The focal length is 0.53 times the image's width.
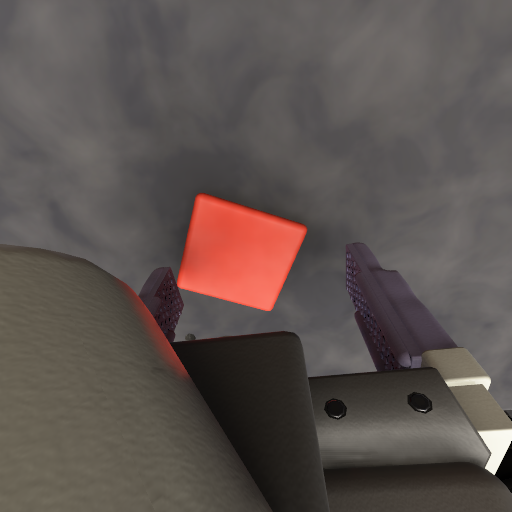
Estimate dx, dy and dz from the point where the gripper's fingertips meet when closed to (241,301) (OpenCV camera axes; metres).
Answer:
(-0.012, 0.020, 0.037)

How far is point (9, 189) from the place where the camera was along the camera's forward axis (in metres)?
0.17

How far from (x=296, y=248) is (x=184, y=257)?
7.1 cm

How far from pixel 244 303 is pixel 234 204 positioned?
0.234 feet

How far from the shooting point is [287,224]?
0.547 ft

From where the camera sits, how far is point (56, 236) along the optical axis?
18.2 centimetres

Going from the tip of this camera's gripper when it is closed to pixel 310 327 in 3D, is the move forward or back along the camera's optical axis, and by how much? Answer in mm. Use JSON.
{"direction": "forward", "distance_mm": 58}

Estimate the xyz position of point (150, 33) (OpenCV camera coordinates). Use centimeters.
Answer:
(-4.9, -10.3, 13.0)

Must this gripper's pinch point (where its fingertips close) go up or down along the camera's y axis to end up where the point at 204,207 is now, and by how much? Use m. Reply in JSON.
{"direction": "up", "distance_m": 0.040}

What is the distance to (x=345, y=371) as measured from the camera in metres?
0.24

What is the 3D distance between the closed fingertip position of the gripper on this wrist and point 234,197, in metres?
0.05

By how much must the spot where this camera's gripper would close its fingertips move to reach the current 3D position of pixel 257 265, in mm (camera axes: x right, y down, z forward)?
(-1, -5, 23)

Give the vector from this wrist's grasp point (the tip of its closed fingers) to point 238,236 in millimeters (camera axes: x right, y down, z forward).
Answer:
(-13, -23, 13)

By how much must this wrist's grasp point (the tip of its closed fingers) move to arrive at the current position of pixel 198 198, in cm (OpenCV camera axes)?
(-3.5, -4.4, 0.2)

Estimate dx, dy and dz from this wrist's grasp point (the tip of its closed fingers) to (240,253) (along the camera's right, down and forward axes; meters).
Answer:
(-0.012, -0.013, 0.018)

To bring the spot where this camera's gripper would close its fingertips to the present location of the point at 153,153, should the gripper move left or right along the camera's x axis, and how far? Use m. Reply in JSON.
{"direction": "left", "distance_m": 0.059}

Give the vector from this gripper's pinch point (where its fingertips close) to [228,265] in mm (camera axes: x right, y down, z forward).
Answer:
(-20, -5, 23)

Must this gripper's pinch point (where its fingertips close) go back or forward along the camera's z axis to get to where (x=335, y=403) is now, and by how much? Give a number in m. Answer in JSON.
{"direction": "back", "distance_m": 0.095}

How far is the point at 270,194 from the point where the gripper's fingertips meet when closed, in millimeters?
49

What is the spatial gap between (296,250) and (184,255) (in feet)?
0.23
